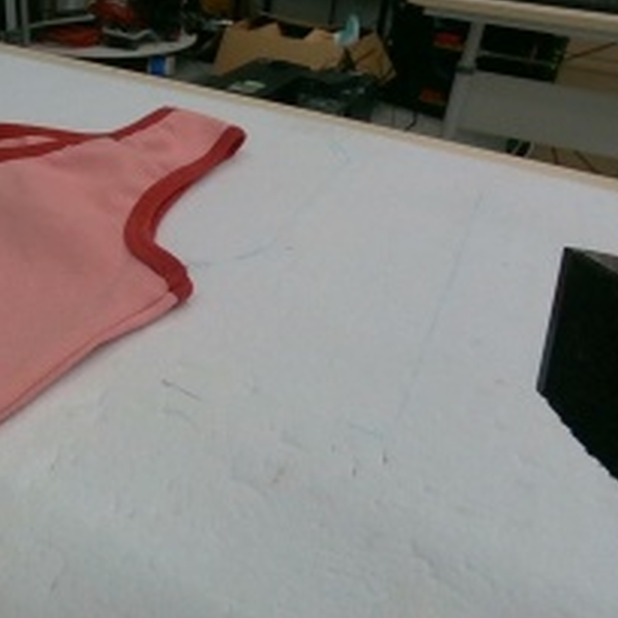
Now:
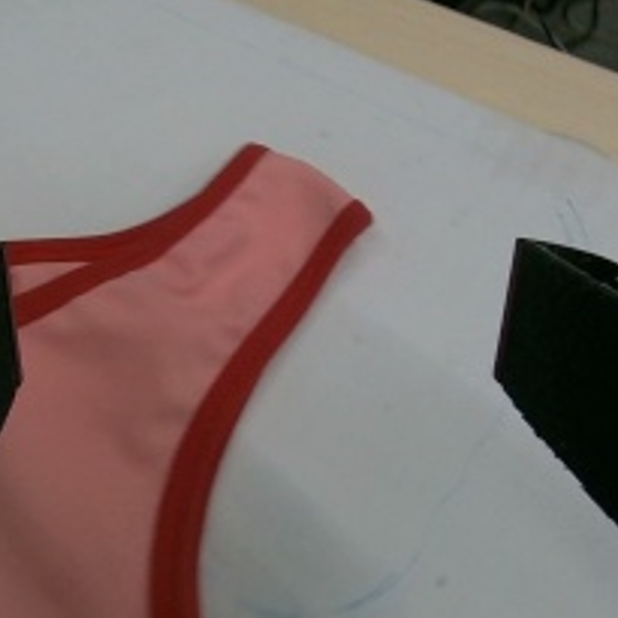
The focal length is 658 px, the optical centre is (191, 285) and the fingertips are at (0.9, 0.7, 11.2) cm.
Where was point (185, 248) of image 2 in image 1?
[129, 139]
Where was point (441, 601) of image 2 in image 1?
[292, 256]
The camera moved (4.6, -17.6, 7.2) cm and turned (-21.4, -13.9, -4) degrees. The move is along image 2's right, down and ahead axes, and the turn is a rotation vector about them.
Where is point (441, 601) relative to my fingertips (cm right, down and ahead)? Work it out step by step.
Same point in image 1: (292, 256)
Lens distortion: small
Without the rotation = (292, 256) rotated by (21.4, 13.9, 4) degrees = (498, -6)
Parallax in y = -6 - 601 = -607 px
Pixels from centre = -6 - 285 = -291 px
Depth = (focal length · move down - pixels from centre · move ahead) / parallax = (658 · (-17.6) - (-291) · 7.2) / (-607) = (-11580.8 - (-2095.2)) / (-607) = -9485.6 / (-607) = 15.6 cm
Right of the camera = (x - centre x) · depth / focal length = (441 - 191) · 15.6 / 658 = 5.9 cm
Down from the camera = (y - centre y) · depth / focal length = (601 - 285) · 15.6 / 658 = 7.5 cm
Offset = (right, down, depth) - fingertips = (5.9, 7.5, 15.6) - (0.9, 0.7, 11.2) = (5.0, 6.8, 4.4) cm
If I closed now, would that point be between the fingertips? no
